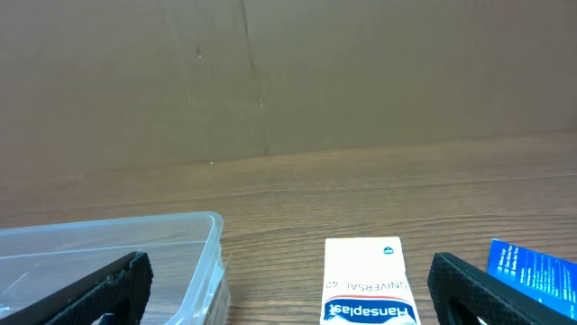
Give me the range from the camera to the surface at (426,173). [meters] Maybe 0.495 m.
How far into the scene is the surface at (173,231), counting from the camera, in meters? The depth is 0.300 m.
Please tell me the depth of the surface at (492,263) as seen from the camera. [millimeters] Somewhere near 275 mm.
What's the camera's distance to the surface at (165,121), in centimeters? It's roughly 62.2 cm from the lens.
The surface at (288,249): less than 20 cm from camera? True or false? False
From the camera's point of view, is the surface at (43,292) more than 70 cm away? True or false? False
